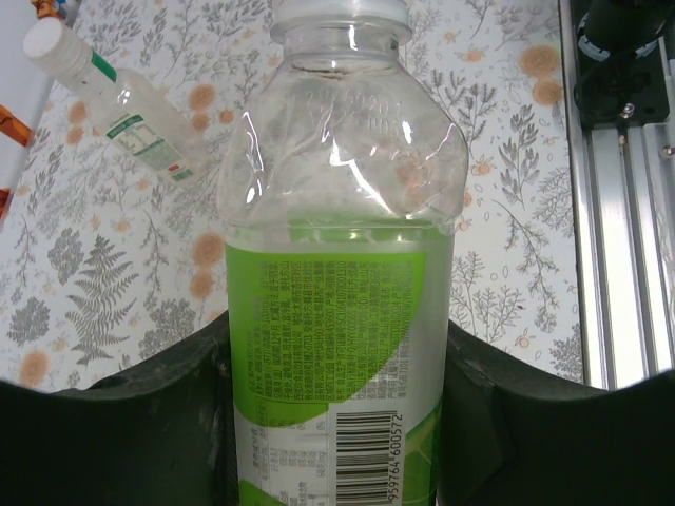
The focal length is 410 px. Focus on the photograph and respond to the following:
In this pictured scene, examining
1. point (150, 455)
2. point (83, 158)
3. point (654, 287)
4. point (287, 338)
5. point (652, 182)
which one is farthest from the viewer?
point (83, 158)

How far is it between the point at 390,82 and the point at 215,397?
0.261ft

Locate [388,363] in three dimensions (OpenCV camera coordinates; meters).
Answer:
(0.011, 0.022, 0.084)

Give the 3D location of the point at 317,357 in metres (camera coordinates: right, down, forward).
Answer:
(-0.003, 0.021, 0.083)

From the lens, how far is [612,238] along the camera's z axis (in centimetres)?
36.1

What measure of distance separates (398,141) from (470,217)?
33.7cm

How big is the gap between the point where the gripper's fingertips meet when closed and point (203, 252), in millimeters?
351

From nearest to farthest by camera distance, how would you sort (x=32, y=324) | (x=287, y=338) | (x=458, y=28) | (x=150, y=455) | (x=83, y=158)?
1. (x=150, y=455)
2. (x=287, y=338)
3. (x=458, y=28)
4. (x=32, y=324)
5. (x=83, y=158)

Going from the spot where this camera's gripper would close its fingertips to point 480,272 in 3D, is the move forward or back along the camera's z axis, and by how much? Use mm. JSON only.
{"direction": "forward", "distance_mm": 232}

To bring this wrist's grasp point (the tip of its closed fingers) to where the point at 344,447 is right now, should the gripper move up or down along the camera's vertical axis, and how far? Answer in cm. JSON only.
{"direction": "down", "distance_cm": 2.3}

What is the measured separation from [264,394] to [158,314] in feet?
1.357

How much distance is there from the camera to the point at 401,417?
0.088 m

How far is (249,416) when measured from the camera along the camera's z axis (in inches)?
3.57

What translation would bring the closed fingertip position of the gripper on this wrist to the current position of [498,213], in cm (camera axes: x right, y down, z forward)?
(15.6, -5.7, 24.4)

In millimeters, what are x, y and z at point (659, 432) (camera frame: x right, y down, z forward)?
(29, 16, 36)

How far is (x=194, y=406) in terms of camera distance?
0.259 ft

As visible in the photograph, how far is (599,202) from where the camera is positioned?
37.3 centimetres

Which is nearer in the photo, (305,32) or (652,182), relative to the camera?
(305,32)

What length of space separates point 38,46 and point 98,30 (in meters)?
0.399

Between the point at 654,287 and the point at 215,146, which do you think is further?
the point at 215,146

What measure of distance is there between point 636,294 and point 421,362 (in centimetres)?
35.0

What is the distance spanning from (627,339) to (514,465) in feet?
1.149

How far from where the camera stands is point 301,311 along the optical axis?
3.20 inches

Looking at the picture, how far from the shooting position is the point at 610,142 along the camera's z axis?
1.271 ft

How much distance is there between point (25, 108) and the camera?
2.091 ft

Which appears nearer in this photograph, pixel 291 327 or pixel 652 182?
pixel 291 327

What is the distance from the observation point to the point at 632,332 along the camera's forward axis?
33.6 cm
